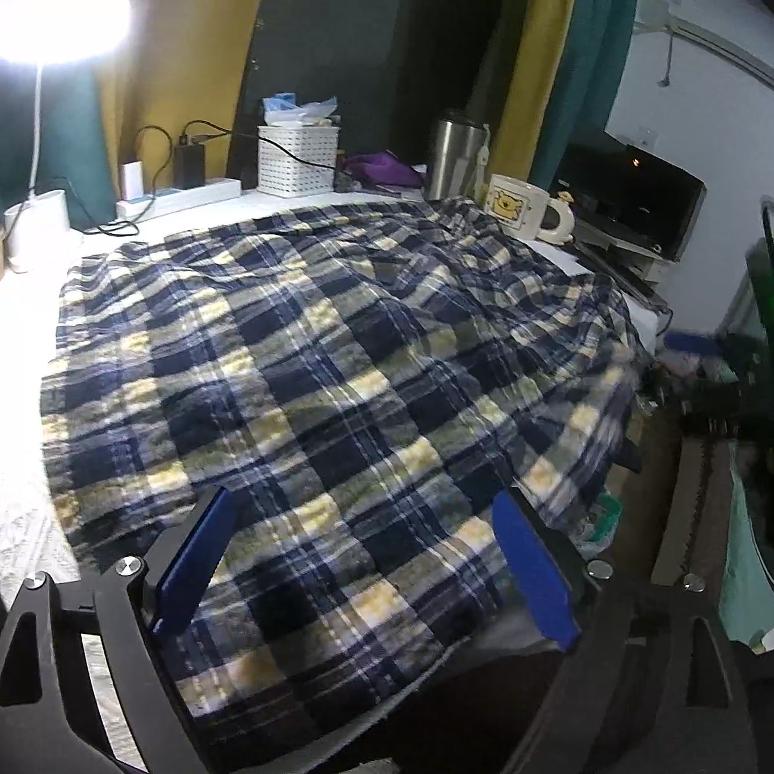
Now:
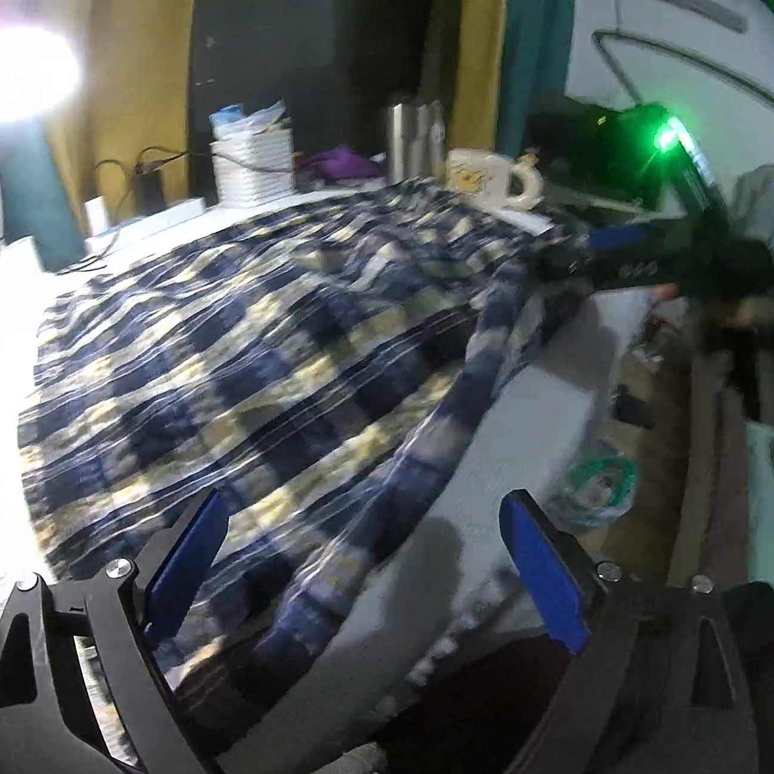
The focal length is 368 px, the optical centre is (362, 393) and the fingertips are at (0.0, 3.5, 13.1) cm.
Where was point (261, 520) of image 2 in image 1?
[306, 525]
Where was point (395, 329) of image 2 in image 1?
[448, 350]
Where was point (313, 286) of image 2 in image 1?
[374, 298]
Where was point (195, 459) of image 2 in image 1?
[240, 452]
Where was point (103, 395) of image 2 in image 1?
[142, 372]
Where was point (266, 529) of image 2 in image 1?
[311, 536]
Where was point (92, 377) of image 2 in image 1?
[129, 352]
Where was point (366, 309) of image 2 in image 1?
[423, 327]
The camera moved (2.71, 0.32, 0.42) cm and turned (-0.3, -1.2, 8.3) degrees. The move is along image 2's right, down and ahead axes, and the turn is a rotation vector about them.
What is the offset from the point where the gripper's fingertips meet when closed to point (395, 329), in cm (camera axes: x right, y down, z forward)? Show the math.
In image 1: (448, 350)
Lens distortion: small
Without the rotation = (448, 350) rotated by (0.3, 1.2, -8.3) degrees = (449, 335)
Shift in x = 449 - 395 = 54 px
Pixels from centre = 449 - 362 = 87 px
Depth = (focal length · move right - pixels from centre · move ahead) / shift = (368 · 2.71 - 87 · 0.42) / 54 = (997.28 - 36.54) / 54 = 960.74 / 54 = 17.8 cm
Right of the camera = (x - centre x) · depth / focal length = (395 - 362) · 17.8 / 368 = 1.6 cm
Down from the camera = (y - centre y) · depth / focal length = (329 - 393) · 17.8 / 368 = -3.1 cm
Offset = (right, down, depth) - fingertips = (1.6, -3.1, 17.8) - (0.0, 3.5, 13.1) = (1.6, -6.6, 4.7) cm
Between the fingers? no
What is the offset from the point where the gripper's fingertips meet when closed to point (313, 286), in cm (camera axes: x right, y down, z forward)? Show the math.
In image 1: (374, 298)
Lens distortion: small
Without the rotation = (374, 298) rotated by (0.3, 1.2, -8.3) degrees = (368, 295)
Shift in x = 368 - 313 = 55 px
Pixels from centre = 368 - 362 = 6 px
Depth = (focal length · move right - pixels from centre · move ahead) / shift = (368 · 2.71 - 6 · 0.42) / 55 = (997.28 - 2.52) / 55 = 994.76 / 55 = 18.1 cm
Right of the camera ≈ -2.5 cm
Down from the camera ≈ -5.5 cm
Offset = (right, down, depth) - fingertips = (-2.5, -5.5, 18.1) - (0.0, 3.5, 13.1) = (-2.5, -9.0, 5.0) cm
Between the fingers? no
